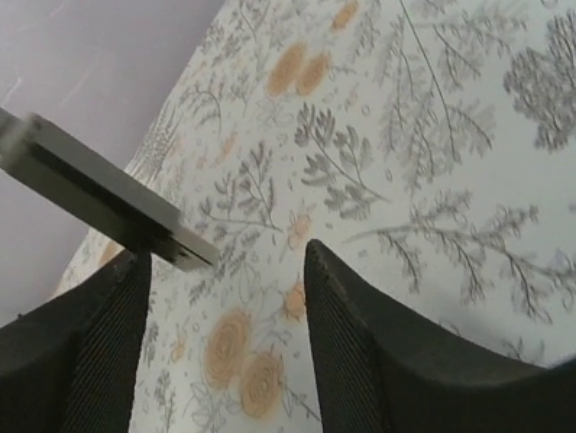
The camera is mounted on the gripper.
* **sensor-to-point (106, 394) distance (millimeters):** 99
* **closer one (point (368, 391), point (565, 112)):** point (368, 391)
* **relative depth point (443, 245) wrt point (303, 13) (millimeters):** -185
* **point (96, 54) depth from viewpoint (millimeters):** 593
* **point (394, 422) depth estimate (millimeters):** 71
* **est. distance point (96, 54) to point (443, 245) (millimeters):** 510
